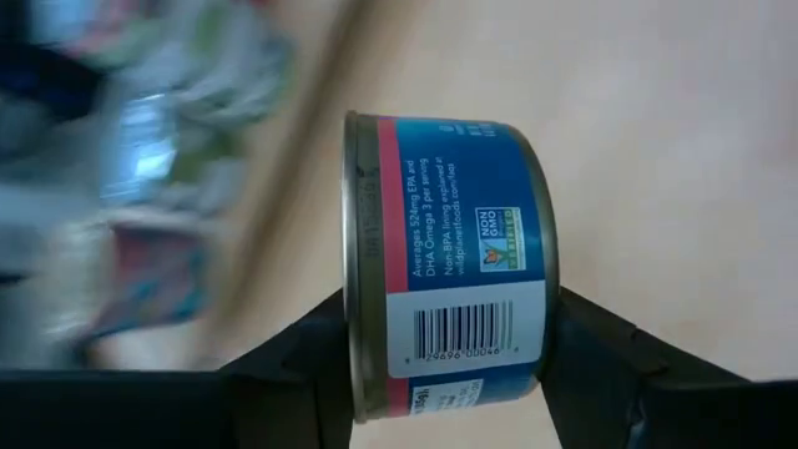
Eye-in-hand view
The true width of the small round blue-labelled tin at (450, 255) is 0.04 m.
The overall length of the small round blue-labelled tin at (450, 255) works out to 0.07 m.
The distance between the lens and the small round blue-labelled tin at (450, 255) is 0.08 m.
